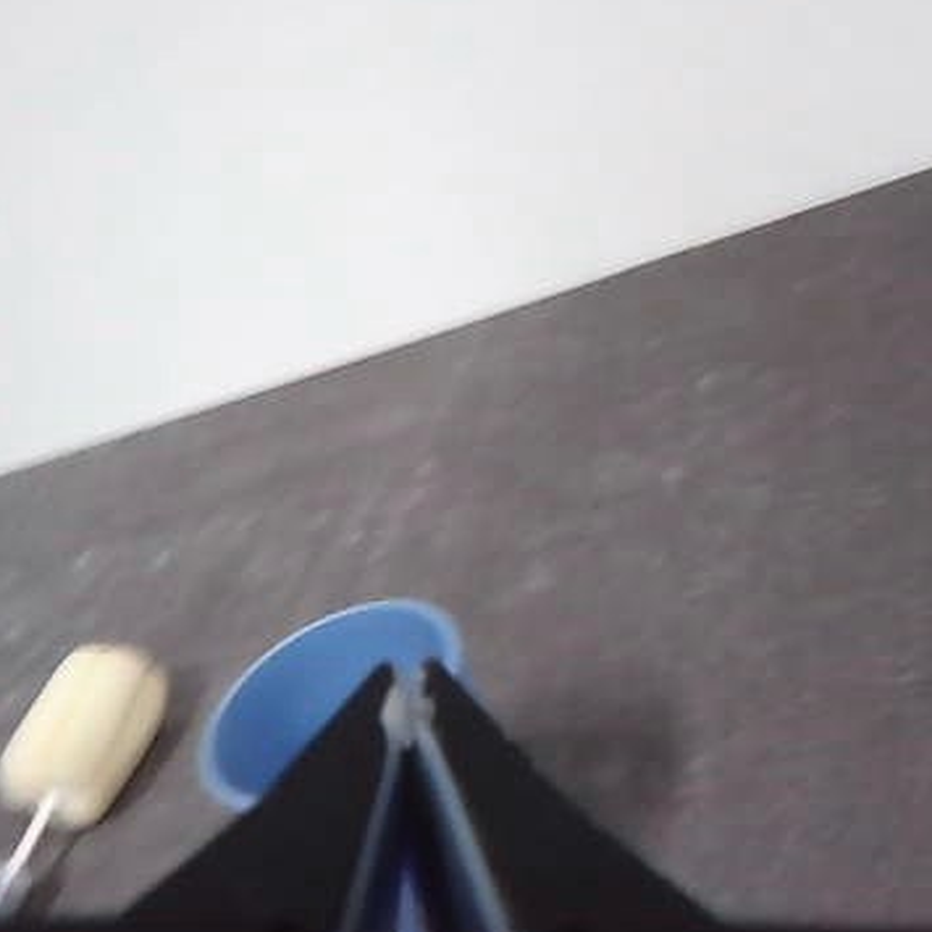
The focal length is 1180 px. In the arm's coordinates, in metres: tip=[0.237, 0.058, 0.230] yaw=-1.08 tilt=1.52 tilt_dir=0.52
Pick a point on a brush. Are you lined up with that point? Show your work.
Brush: pixel (82, 739)
Spot straight below the gripper: below the image
Gap right in the image: about -0.218 m
Gap up in the image: about 0.303 m
Image right, in the arm's axes = (cos(yaw), sin(yaw)) = (cos(-1.08), sin(-1.08)) = (0.471, -0.882)
Image up, in the arm's axes = (-sin(yaw), cos(yaw)) = (0.882, 0.471)
Move = gap right * image right + gap up * image up = -0.218 * (0.471, -0.882) + 0.303 * (0.882, 0.471) = (0.165, 0.335) m
New position = tip + move = (0.237, 0.058) + (0.165, 0.335) = (0.402, 0.393) m
Length of the move = sqrt(0.165^2 + 0.335^2) = 0.373 m
Lined up (within 0.02 m)? 0.373 >= 0.02, so no
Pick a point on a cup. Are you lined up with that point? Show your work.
Cup: pixel (311, 694)
Spot straight below the gripper: below the image
Gap right in the image: about -0.082 m
Gap up in the image: about 0.204 m
Image right, in the arm's axes = (cos(yaw), sin(yaw)) = (cos(-1.08), sin(-1.08)) = (0.471, -0.882)
Image up, in the arm's axes = (-sin(yaw), cos(yaw)) = (0.882, 0.471)
Move = gap right * image right + gap up * image up = -0.082 * (0.471, -0.882) + 0.204 * (0.882, 0.471) = (0.141, 0.168) m
New position = tip + move = (0.237, 0.058) + (0.141, 0.168) = (0.378, 0.226) m
Length of the move = sqrt(0.141^2 + 0.168^2) = 0.219 m
Lined up (within 0.02 m)? 0.219 >= 0.02, so no
